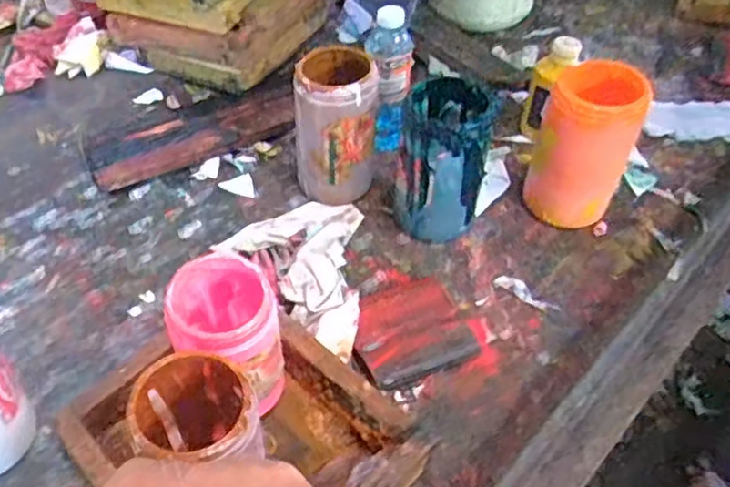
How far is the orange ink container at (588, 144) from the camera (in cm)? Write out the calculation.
Edges: (615, 60), (554, 227)
Physical span ≈ 19.5 cm
Apparent span = √((615 − 554)² + (227 − 60)²) = 178 px
Focal length ≈ 690 px
Depth = focal length × physical span / apparent span = 690 × 19.5 / 178 = 75.6 cm
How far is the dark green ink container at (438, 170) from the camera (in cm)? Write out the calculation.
Edges: (456, 76), (425, 242)
Physical span ≈ 18.8 cm
Apparent span = √((456 − 425)² + (242 − 76)²) = 169 px
Depth = focal length × physical span / apparent span = 690 × 18.8 / 169 = 76.8 cm
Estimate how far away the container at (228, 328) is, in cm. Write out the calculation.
Edges: (260, 268), (261, 415)
Physical span ≈ 12.9 cm
Apparent span = √((261 − 260)² + (415 − 268)²) = 147 px
Depth = focal length × physical span / apparent span = 690 × 12.9 / 147 = 60.6 cm
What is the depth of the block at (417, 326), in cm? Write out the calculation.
Edges: (356, 353), (459, 309)
Physical span ≈ 11.4 cm
Apparent span = √((459 − 356)² + (353 − 309)²) = 112 px
Depth = focal length × physical span / apparent span = 690 × 11.4 / 112 = 70.2 cm
